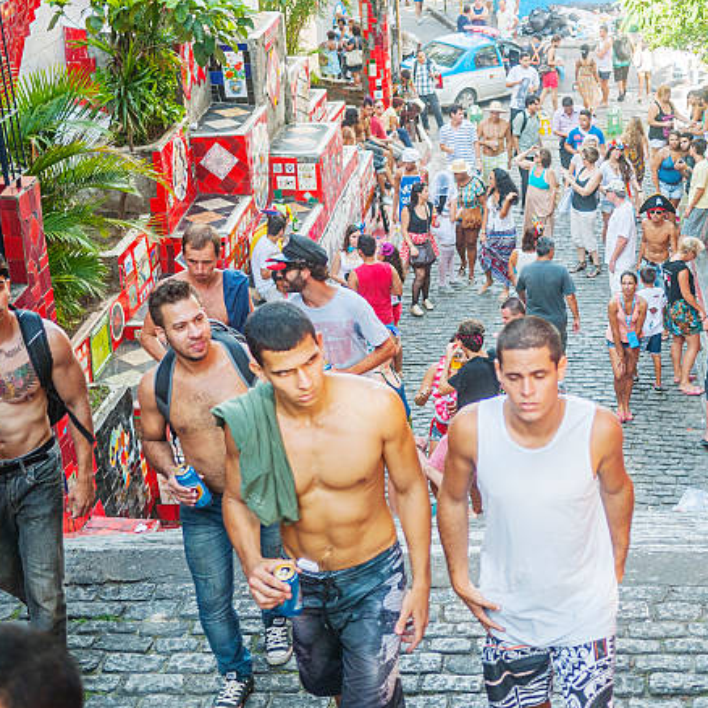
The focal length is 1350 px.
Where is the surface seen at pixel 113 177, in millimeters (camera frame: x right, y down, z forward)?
(-1745, -1287, 9791)

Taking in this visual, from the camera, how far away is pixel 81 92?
399 inches

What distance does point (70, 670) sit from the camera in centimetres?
248

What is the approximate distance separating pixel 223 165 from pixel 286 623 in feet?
31.4

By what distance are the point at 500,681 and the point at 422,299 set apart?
36.3ft

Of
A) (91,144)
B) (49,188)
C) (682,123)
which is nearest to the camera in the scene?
(49,188)

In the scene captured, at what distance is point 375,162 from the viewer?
772 inches

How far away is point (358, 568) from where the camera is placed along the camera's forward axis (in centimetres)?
429

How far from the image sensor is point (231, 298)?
253 inches

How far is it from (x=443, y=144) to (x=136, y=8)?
19.5 feet

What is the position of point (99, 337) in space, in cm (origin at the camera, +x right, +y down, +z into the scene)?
(-198, -13, 1053)

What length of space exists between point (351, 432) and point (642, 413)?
28.2ft

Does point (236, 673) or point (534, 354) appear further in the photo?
point (236, 673)

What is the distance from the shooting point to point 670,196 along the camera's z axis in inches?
621

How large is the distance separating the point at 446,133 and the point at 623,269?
4701mm

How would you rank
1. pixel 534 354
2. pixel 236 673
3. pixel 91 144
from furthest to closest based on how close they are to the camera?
1. pixel 91 144
2. pixel 236 673
3. pixel 534 354

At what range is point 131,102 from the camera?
13032 millimetres

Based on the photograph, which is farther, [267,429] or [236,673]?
[236,673]

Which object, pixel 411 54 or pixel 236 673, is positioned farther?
pixel 411 54

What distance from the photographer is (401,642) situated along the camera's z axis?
172 inches

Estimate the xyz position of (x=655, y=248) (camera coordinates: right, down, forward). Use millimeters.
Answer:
(2970, -1043, 13228)

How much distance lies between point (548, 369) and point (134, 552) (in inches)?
120

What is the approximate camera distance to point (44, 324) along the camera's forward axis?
17.7 feet
